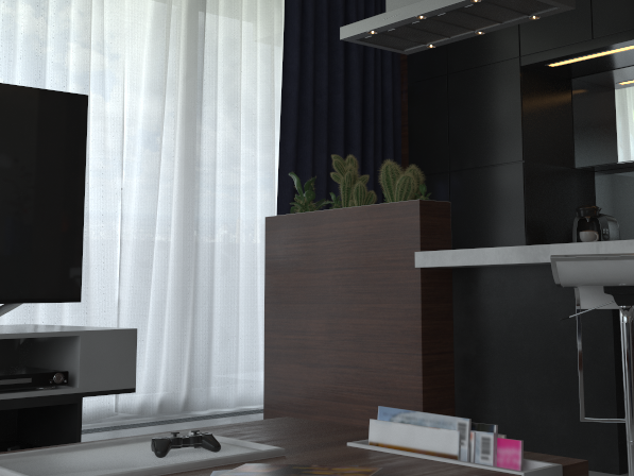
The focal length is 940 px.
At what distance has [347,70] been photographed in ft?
18.8

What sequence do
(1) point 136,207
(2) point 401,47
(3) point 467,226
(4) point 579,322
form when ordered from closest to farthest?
(4) point 579,322 → (2) point 401,47 → (1) point 136,207 → (3) point 467,226

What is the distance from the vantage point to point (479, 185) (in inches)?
213

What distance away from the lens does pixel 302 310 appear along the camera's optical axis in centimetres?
419

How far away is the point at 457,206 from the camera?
18.2ft

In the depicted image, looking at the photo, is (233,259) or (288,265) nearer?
(288,265)

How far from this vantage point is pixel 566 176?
539cm

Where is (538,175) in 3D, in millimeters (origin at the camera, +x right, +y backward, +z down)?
(1258, -5230, -349)

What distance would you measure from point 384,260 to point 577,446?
1036mm

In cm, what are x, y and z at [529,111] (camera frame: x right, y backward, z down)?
(120, -521, -72)

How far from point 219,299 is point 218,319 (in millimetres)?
107

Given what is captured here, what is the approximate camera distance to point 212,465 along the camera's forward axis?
5.05 ft

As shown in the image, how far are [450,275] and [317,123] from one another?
81.4 inches

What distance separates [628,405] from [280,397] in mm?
1855

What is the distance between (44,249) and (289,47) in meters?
2.63

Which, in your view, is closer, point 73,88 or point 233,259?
point 73,88

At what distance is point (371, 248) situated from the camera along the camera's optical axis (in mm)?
3845

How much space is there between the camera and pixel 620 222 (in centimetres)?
541

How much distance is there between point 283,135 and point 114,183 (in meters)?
1.04

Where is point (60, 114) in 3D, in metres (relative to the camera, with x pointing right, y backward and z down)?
(-0.86, -3.21, -0.42)

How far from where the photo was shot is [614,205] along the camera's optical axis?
5448 mm

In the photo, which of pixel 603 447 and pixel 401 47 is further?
pixel 401 47

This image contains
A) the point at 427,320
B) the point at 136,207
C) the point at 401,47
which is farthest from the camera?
the point at 136,207
